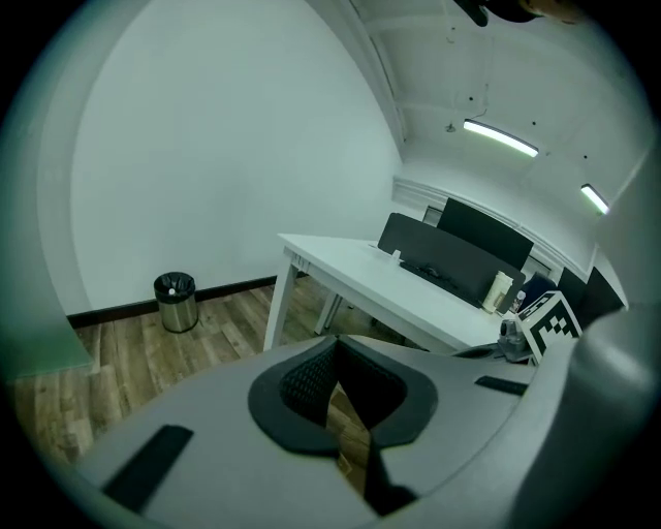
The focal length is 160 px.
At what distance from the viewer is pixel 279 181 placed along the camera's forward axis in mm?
1075

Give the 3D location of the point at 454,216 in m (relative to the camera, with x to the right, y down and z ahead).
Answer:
(0.716, -0.271, 0.753)

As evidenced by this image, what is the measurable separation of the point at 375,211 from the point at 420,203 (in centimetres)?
129.5

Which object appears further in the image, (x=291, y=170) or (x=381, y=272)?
(x=291, y=170)

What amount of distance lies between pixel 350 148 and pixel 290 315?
1.825 m

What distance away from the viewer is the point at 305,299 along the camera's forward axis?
1525 mm

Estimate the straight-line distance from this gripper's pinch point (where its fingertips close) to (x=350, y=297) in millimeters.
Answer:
302

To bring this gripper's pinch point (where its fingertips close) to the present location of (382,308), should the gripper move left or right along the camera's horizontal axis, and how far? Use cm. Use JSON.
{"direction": "right", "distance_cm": 11.3}

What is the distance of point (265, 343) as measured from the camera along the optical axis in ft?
2.182

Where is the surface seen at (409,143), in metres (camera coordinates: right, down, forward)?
(1.825, -2.826, 2.919)

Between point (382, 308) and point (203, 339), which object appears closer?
point (382, 308)

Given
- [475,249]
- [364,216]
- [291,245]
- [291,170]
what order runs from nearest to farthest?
[291,245]
[475,249]
[291,170]
[364,216]

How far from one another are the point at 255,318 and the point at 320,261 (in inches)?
36.21

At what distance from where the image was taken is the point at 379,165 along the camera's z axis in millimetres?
2208

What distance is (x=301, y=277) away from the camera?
190.3 cm

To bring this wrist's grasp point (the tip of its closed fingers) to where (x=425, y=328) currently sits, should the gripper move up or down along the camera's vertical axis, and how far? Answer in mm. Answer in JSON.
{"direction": "down", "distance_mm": 88}

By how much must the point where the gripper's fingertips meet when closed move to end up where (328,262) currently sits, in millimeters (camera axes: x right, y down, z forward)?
(-16, -53, 310)

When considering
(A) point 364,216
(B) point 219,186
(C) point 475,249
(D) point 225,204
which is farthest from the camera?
(A) point 364,216

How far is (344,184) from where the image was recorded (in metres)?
1.722

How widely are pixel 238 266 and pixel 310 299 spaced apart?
0.759 meters

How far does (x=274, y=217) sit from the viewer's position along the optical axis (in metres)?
1.199

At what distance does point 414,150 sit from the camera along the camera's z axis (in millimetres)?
2883

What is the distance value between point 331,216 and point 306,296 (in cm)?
95.1

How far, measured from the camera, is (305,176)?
1.242 metres

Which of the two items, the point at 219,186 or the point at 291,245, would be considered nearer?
the point at 291,245

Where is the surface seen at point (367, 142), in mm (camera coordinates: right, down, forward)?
(449, -1544, 1675)

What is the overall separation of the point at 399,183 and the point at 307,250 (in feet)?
11.361
